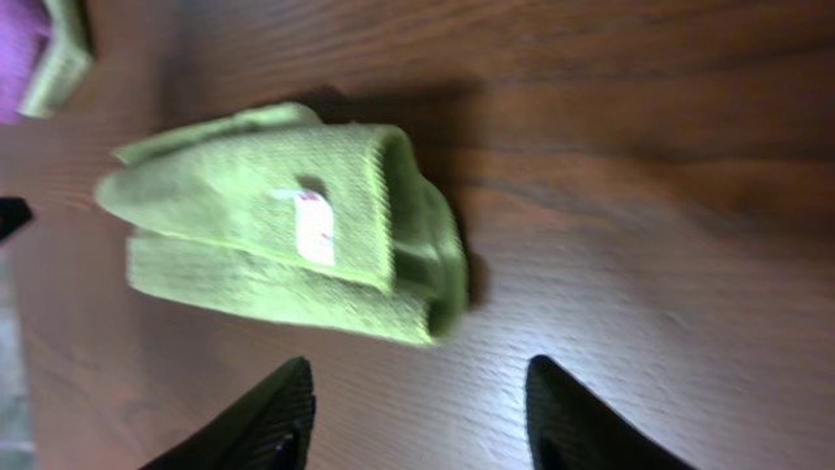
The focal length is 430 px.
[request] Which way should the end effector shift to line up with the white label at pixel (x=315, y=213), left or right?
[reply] Left.
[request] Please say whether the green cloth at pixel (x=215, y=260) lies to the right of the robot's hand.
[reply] No.
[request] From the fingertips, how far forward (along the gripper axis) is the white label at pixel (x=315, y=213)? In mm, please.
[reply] 90 mm.
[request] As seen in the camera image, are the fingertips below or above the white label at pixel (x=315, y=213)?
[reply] Below.
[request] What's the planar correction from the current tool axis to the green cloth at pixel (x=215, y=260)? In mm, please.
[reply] 122 mm left / 51 mm down.
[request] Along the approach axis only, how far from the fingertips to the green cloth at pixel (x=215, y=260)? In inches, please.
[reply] 6.1 in.
